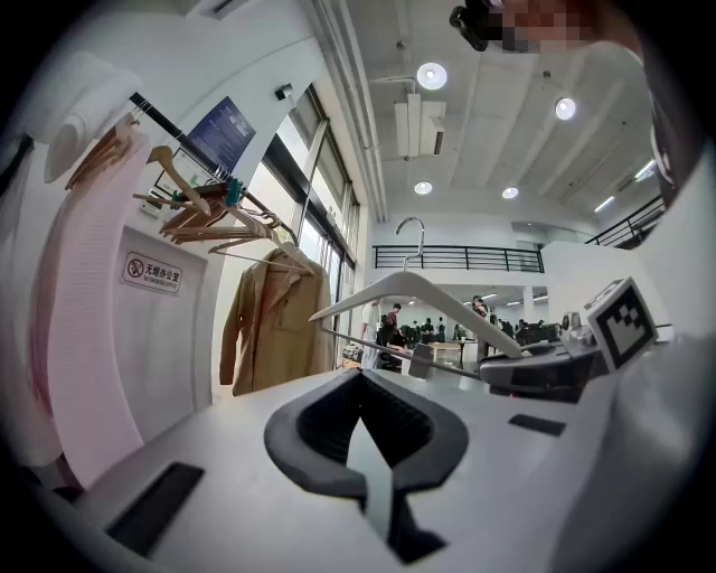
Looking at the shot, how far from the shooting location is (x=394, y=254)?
513.5cm

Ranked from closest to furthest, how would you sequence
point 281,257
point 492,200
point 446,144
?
point 281,257 → point 446,144 → point 492,200

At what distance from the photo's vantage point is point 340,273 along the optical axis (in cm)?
335.9

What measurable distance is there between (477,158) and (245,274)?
5680mm

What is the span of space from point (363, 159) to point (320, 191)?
1.86 m

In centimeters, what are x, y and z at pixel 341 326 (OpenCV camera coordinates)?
(-34.8, 87.2, 356.1)

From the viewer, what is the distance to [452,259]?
4.50 metres

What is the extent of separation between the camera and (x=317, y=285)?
684 millimetres

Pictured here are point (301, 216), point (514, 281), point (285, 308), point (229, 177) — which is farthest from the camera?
point (514, 281)

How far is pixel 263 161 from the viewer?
1.31 m

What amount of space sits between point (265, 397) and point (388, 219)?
594.0 centimetres

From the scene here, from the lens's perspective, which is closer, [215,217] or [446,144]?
[215,217]

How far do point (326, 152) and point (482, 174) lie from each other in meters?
4.44

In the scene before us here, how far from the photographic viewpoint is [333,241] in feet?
9.75

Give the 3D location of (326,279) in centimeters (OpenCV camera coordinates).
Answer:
(-13.2, -2.7, 69.0)

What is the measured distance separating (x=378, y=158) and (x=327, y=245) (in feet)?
9.02

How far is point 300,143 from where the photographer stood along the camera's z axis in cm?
197.3

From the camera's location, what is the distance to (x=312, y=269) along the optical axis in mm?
706

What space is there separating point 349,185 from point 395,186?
1.76 metres

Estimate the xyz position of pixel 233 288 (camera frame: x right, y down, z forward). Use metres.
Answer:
(-0.891, 0.018, 1.052)

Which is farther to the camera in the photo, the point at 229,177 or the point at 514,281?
the point at 514,281

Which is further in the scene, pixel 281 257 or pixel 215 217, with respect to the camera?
pixel 281 257

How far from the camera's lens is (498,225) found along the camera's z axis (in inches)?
170.63
